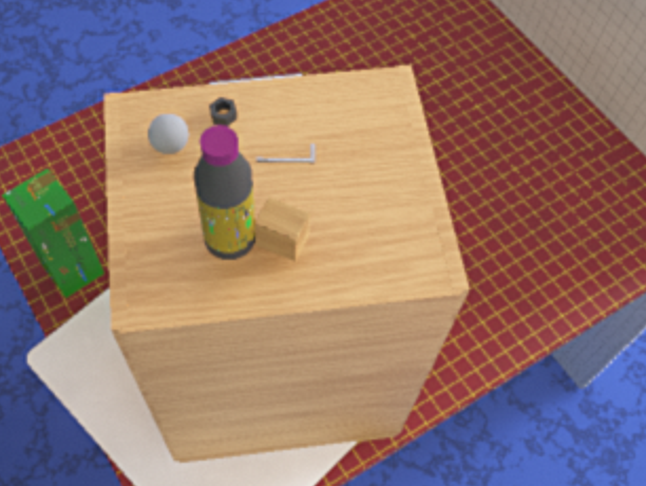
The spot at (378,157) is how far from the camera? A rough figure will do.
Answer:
Around 797 millimeters.
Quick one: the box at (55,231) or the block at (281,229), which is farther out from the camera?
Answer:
The box.
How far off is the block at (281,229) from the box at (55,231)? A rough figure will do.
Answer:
Around 501 millimeters.
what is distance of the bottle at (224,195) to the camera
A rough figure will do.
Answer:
Around 638 millimeters.
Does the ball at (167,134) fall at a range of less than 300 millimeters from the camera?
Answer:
No.
